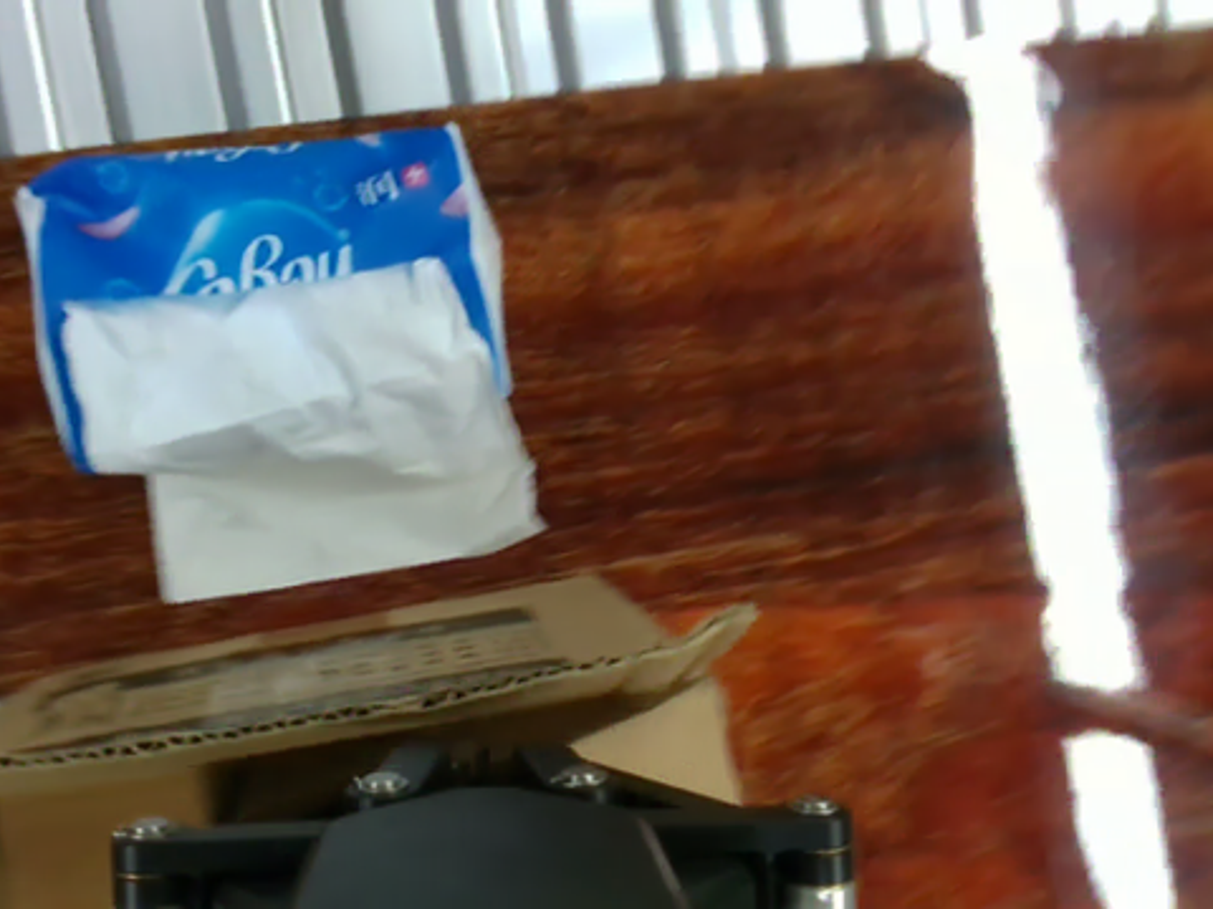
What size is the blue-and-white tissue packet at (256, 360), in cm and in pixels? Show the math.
Physical size ≈ 14.5 cm
Edge pixels: (48, 391), (500, 325)
Size in the image = sqrt((500 - 48)^2 + (391 - 325)^2) = 457 px
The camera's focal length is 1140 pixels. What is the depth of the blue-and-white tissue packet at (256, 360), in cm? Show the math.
Distance = focal length * physical size / size in the image = 1140 * 14.5 / 457 = 36.2 cm
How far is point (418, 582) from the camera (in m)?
0.420
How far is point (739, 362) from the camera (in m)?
0.432
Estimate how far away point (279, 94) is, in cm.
40.7
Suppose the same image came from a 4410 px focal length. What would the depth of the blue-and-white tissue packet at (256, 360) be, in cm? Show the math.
Distance = focal length * physical size / size in the image = 4410 * 14.5 / 457 = 139.9 cm
